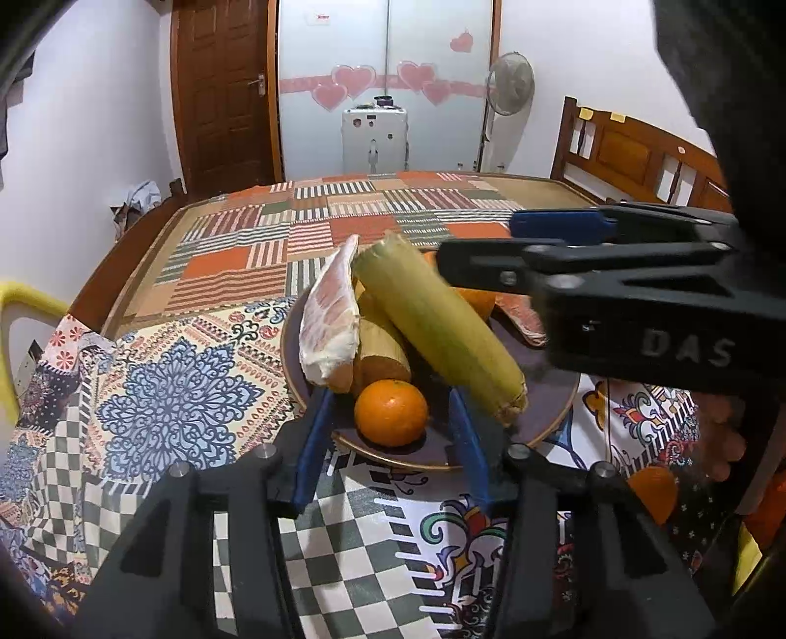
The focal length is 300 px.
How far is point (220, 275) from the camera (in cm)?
59.6
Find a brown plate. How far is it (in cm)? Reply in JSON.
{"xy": [549, 387], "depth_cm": 15.9}
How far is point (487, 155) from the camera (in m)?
1.844
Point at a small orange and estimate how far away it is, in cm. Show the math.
Location: (391, 411)
Edges: (354, 405), (426, 420)
Size in the image = √((426 - 354)² + (420 - 405)²) = 74 px
Actual size ≈ 3.3 cm
Distance = focal length × actual size / size in the image = 300 × 3.3 / 74 = 13.4 cm
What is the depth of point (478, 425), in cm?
9.1
